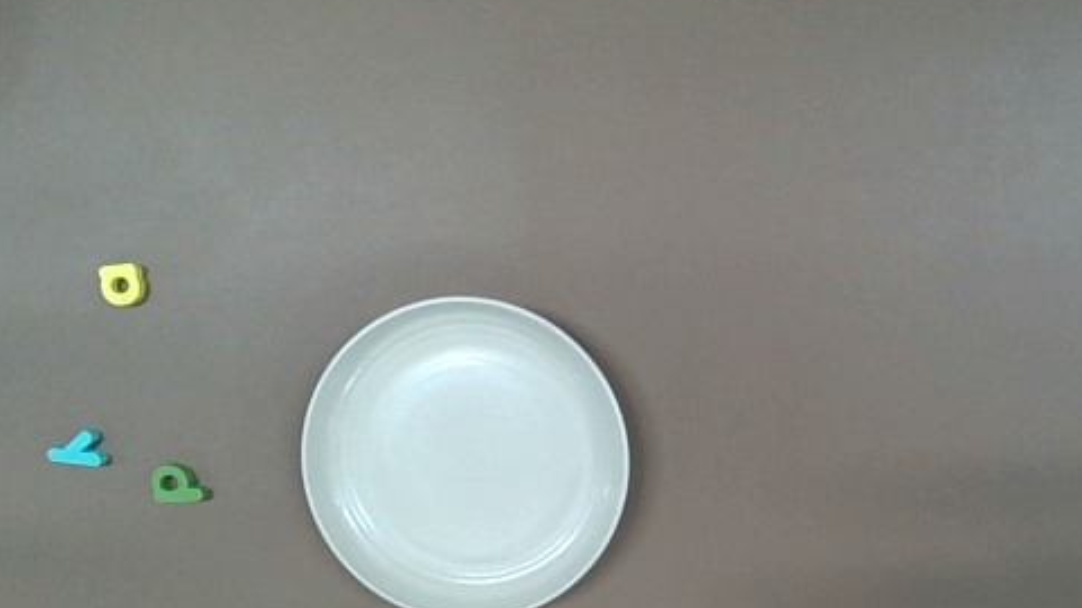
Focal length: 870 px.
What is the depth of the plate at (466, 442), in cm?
52.6
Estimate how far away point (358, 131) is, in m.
0.524
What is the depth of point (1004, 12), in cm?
50.2
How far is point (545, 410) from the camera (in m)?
0.535
